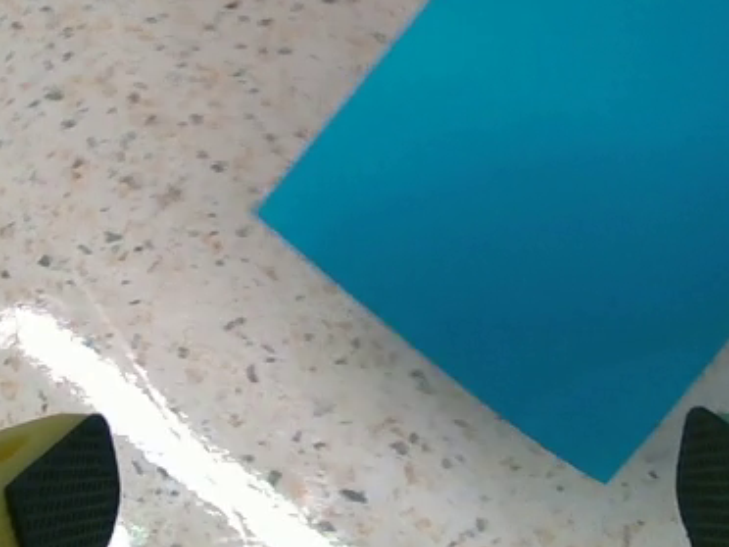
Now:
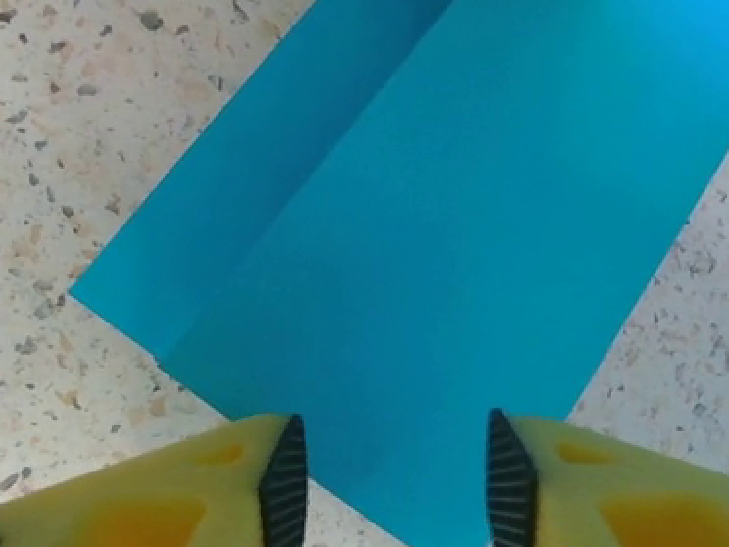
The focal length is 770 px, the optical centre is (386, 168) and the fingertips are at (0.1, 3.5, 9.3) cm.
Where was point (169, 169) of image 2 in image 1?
[340, 105]
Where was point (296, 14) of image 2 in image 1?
out of view
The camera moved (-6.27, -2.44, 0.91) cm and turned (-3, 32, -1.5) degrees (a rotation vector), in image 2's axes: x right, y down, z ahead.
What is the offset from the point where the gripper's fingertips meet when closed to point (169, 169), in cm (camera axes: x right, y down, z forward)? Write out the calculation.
In image 1: (340, 105)
Lens distortion: small
Corrected for the turn = (340, 105) rotated by (3, -32, 1.5) degrees = (-161, 36)
Parallax in x = -161 - 169 = -330 px
Pixels from centre = -161 - 386 = -547 px
Depth = (focal length * move right - pixels from centre * move ahead) / parallax = (770 * (-6.27) - (-547) * 0.91) / (-330) = (-4827.9 - (-497.77)) / (-330) = -4330.13 / (-330) = 13.1 cm
Right of the camera = (x - centre x) * depth / focal length = (169 - 386) * 13.1 / 770 = -3.7 cm
Down from the camera = (y - centre y) * depth / focal length = (169 - 168) * 13.1 / 770 = 0.0 cm
From the fingertips = (right, down, depth) - fingertips = (-3.7, 0.0, 13.1) - (0.1, 3.5, 9.3) = (-3.8, -3.5, 3.8) cm
Between the fingers? no
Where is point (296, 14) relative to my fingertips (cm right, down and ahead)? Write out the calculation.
In image 1: out of view, so can't triangulate
Depth: about 14.3 cm
Right of the camera = (x - centre x) * depth / focal length = (296 - 386) * 14.3 / 770 = -1.7 cm
Down from the camera = (y - centre y) * depth / focal length = (14 - 168) * 14.3 / 770 = -2.9 cm
From the fingertips = (right, down, depth) - fingertips = (-1.7, -2.9, 14.3) - (0.1, 3.5, 9.3) = (-1.8, -6.4, 5.0) cm
Between the fingers? no
